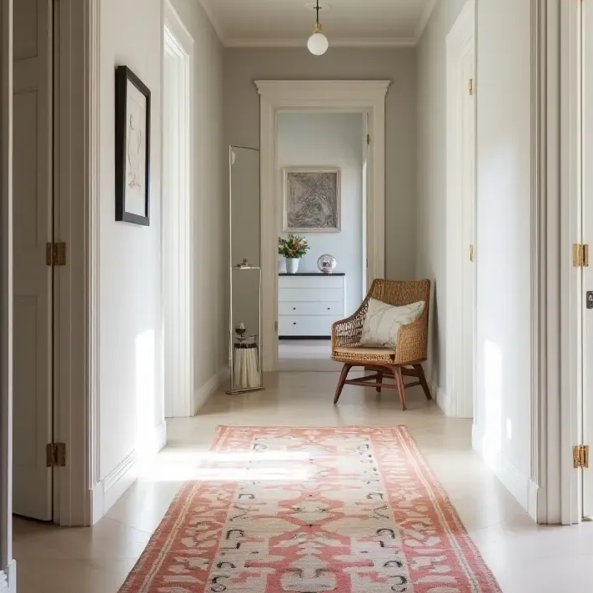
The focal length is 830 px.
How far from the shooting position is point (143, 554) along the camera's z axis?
2.75 metres

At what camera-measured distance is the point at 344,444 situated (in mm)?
4403

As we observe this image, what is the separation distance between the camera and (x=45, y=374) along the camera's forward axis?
3.05 m

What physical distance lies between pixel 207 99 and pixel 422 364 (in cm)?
253

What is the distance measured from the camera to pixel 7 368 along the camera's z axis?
7.49 ft

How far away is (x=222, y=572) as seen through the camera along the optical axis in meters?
2.59

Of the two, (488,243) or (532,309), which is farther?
(488,243)

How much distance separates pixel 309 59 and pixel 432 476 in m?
4.13

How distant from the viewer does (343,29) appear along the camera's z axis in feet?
21.0

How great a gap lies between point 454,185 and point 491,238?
1247 millimetres

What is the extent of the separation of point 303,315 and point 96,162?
668 cm

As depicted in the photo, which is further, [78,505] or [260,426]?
[260,426]

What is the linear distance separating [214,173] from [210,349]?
1330 mm

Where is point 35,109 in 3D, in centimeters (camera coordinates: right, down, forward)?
(-95, -68, 302)

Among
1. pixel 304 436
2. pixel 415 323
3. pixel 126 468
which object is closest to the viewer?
pixel 126 468

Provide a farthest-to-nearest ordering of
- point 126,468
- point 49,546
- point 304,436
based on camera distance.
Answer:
point 304,436 > point 126,468 > point 49,546

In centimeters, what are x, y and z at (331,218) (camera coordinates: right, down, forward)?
(42, -93, 997)

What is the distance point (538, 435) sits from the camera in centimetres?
307

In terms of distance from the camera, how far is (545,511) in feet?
10.0

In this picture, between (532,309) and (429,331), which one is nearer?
(532,309)

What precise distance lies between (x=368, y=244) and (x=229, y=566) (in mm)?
4546

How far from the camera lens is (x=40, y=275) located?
9.98ft

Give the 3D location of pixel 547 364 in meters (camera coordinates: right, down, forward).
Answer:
(0.92, 0.25, 3.04)
